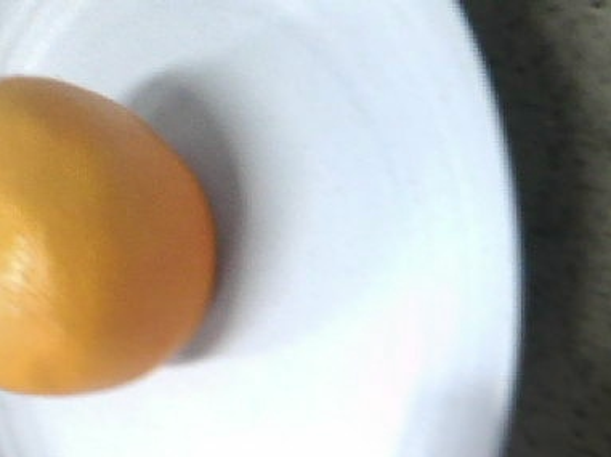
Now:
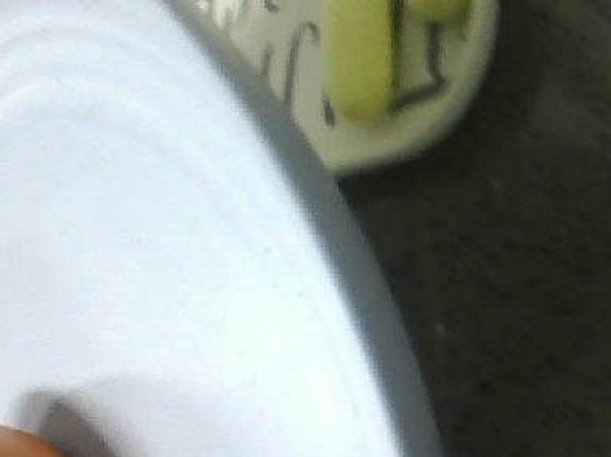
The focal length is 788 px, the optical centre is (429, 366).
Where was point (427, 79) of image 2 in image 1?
out of view
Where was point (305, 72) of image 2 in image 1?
out of view
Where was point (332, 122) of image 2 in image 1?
out of view
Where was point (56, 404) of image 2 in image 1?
out of view
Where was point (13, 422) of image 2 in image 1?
out of view
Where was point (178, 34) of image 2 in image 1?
out of view
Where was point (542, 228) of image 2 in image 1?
out of view
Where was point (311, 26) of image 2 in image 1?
out of view
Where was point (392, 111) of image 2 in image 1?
out of view
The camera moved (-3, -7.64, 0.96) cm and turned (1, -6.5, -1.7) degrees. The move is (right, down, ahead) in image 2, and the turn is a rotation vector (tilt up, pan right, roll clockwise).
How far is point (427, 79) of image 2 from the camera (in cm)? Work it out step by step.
Match in image 1: out of view, so can't triangulate
Estimated depth ≈ 19.9 cm
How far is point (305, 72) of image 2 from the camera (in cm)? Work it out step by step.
Match in image 1: out of view, so can't triangulate
Estimated depth ≈ 22.4 cm
